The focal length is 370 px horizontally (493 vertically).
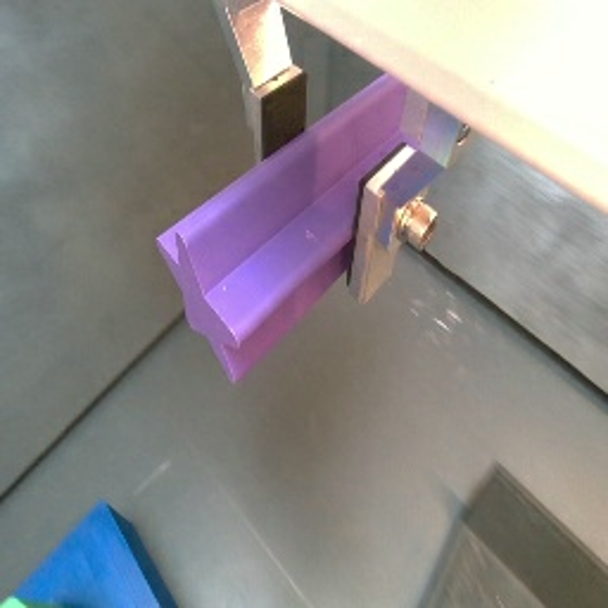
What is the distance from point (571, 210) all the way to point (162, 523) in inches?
14.74

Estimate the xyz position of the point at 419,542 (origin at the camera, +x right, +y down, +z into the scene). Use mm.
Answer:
(86, 125, 260)

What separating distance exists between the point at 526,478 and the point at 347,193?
24.9 cm

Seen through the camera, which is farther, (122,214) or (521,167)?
(521,167)

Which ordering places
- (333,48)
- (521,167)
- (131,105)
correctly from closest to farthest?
(131,105) < (521,167) < (333,48)

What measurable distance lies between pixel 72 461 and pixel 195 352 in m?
0.11

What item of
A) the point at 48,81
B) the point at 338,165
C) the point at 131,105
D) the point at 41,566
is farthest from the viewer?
the point at 131,105

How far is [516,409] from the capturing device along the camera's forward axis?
0.31 m

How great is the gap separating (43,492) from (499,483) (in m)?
0.32

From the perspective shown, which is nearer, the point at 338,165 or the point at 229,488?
the point at 338,165

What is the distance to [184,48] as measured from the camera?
316 millimetres

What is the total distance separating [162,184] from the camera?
0.31m

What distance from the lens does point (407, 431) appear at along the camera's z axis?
0.968ft

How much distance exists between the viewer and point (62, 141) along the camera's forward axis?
0.27 metres

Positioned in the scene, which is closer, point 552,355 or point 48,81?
point 48,81

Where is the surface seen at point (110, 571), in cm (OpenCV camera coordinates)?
(-10.3, 11.0, 20.3)

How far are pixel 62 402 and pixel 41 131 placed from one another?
0.15m

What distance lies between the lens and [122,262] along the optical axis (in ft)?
0.98

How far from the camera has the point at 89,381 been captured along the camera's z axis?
288mm

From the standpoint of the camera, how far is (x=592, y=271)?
306 mm

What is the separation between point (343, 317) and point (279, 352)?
0.07 m

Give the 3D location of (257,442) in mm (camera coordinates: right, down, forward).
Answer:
(-30, 79, 288)

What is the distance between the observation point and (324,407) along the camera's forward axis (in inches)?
11.89
